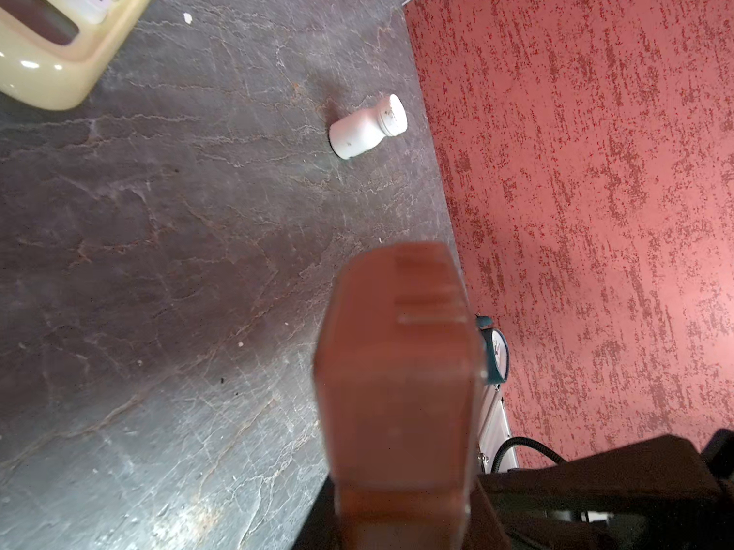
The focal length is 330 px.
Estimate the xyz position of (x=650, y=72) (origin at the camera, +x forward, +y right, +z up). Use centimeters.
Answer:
(46.3, 44.2, 29.5)

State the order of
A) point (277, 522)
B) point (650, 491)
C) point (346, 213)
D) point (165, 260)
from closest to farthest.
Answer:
point (650, 491)
point (165, 260)
point (277, 522)
point (346, 213)

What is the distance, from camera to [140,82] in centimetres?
19.5

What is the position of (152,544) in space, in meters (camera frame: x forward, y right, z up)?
(0.160, -0.096, -0.115)

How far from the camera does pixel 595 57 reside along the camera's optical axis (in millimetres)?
498

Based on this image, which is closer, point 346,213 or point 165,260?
point 165,260

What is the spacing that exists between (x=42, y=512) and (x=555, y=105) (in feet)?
2.310

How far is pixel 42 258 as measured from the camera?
150 millimetres

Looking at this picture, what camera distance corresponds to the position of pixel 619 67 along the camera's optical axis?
0.483 metres

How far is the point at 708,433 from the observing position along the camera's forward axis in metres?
0.491

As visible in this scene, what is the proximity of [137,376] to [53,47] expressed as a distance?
0.134 m

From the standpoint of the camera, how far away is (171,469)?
0.564ft

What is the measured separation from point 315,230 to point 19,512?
8.35 inches

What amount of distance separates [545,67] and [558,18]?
7.2cm

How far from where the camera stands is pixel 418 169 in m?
0.514

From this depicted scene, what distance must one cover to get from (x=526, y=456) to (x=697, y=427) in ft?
0.965

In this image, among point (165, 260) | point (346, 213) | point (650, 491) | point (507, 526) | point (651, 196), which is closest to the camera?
point (507, 526)

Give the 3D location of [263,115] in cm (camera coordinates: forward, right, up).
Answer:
(26.5, -7.9, 11.7)

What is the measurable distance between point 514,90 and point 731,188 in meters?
0.361

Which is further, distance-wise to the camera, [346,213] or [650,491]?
[346,213]

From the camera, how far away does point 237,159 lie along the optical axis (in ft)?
0.779

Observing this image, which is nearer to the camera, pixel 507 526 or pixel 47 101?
pixel 507 526

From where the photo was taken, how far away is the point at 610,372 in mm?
554
